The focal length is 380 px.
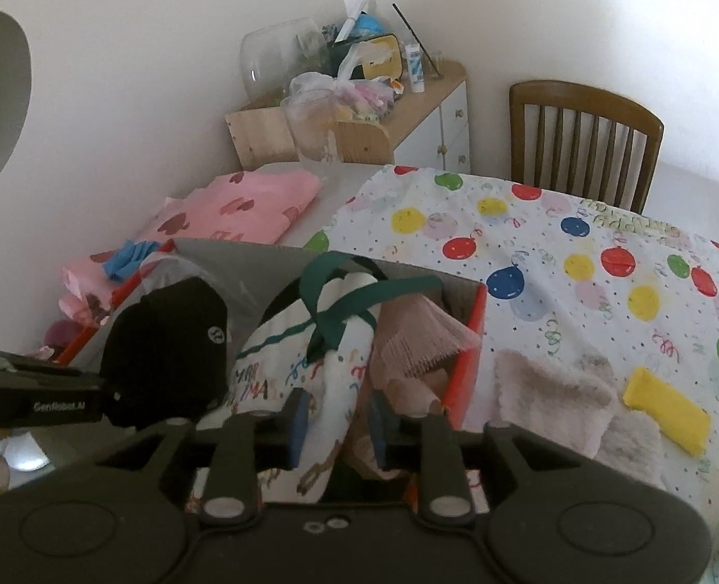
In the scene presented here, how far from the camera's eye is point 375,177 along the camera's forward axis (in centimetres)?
54.9

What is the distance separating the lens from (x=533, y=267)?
370 mm

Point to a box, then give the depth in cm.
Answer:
[473, 317], 20.0 cm

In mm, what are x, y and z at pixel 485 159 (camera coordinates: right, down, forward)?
(397, -418, 1108)

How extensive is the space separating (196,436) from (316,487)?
0.243 feet

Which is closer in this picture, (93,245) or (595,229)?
(595,229)

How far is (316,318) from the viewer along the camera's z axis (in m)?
0.185

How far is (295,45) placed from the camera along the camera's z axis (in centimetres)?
64.8

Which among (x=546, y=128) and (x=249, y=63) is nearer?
(x=249, y=63)

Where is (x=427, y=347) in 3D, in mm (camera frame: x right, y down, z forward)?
(33, 26, 179)

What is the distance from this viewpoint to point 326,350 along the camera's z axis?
0.177 meters

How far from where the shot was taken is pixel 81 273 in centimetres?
40.8

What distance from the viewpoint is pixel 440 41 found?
0.914 m

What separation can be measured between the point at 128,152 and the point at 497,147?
3.254 ft

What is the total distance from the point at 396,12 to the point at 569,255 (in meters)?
0.931

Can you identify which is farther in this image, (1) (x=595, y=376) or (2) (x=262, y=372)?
(1) (x=595, y=376)

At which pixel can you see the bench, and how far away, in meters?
(603, 245), 0.379 meters

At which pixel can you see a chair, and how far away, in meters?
(583,138), 0.887 meters

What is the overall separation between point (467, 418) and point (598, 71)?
102.3cm

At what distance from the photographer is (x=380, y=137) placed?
57.3cm
